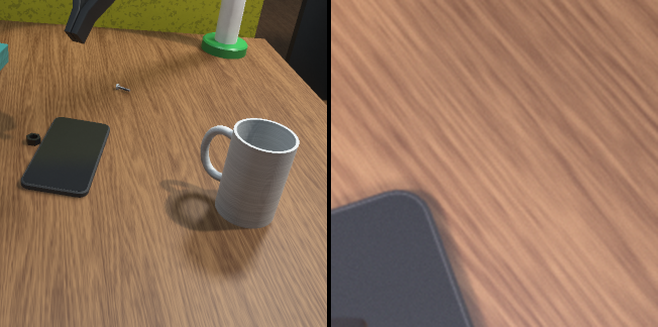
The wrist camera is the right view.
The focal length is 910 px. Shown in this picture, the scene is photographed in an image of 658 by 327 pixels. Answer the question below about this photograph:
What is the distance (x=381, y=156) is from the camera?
0.280 meters

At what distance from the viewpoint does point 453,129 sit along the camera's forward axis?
0.936 ft

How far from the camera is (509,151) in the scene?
284 millimetres

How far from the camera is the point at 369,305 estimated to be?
0.255m

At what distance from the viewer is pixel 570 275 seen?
0.271m

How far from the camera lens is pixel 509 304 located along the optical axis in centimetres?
26.7
